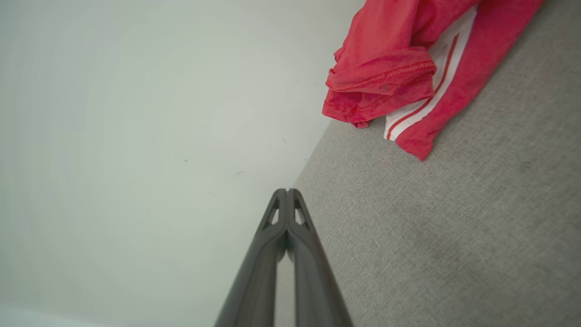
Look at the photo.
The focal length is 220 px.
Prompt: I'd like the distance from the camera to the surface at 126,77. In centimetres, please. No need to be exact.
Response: 35

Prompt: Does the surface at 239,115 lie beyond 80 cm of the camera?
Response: No.

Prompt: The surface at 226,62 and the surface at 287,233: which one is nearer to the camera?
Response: surface at 287,233

